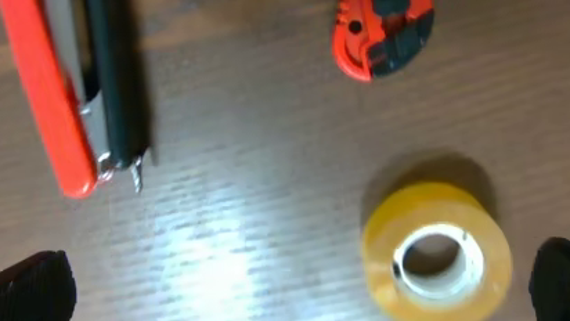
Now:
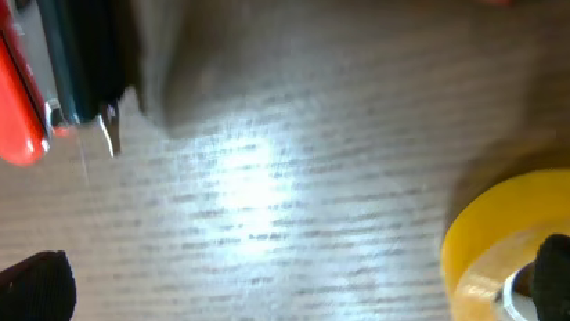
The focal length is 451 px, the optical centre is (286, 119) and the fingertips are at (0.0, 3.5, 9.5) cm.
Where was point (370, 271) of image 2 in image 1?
[315, 270]
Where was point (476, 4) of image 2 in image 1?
[355, 86]
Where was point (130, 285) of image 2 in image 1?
[141, 302]
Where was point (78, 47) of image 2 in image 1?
[122, 120]
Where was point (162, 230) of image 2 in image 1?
[167, 253]
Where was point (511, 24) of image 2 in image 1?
[377, 96]
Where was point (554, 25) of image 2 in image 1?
[401, 95]
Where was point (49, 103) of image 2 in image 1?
[102, 157]
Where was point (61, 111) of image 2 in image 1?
[110, 161]
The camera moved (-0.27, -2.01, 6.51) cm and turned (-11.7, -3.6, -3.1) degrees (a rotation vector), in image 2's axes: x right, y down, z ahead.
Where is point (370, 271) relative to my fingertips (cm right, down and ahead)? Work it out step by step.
Same point in image 1: (315, 270)
Lens distortion: small
Corrected for the turn = (315, 270) rotated by (11.7, 3.6, 3.1) degrees = (336, 175)
Disparity in y = 175 - 271 = -96 px
Pixels from centre = 175 - 119 = 56 px
Depth = (focal length * move down - pixels from centre * move ahead) / disparity = (451 * (-2.01) - 56 * 6.51) / (-96) = (-906.51 - 364.56) / (-96) = -1271.07 / (-96) = 13.2 cm
Right of the camera = (x - centre x) * depth / focal length = (370 - 286) * 13.2 / 451 = 2.5 cm
Down from the camera = (y - centre y) * depth / focal length = (271 - 119) * 13.2 / 451 = 4.4 cm
From the fingertips = (right, down, depth) - fingertips = (2.5, 4.4, 13.2) - (0.0, 3.5, 9.5) = (2.5, 0.9, 3.7) cm
Between the fingers? no
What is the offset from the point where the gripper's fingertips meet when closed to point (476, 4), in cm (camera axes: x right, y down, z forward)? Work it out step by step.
Same point in image 1: (355, 86)
Lens distortion: small
Corrected for the turn = (355, 86) rotated by (11.7, 3.6, 3.1) degrees = (392, -5)
Disparity in x = 392 - 476 = -84 px
Pixels from centre = 392 - 286 = 106 px
Depth = (focal length * move right - pixels from centre * move ahead) / disparity = (451 * (-0.27) - 106 * 6.51) / (-84) = (-121.77 - 690.06) / (-84) = -811.83 / (-84) = 9.7 cm
Right of the camera = (x - centre x) * depth / focal length = (476 - 286) * 9.7 / 451 = 4.1 cm
Down from the camera = (y - centre y) * depth / focal length = (4 - 119) * 9.7 / 451 = -2.5 cm
From the fingertips = (right, down, depth) - fingertips = (4.1, -2.5, 9.7) - (0.0, 3.5, 9.5) = (4.1, -6.0, 0.2) cm
Between the fingers? no
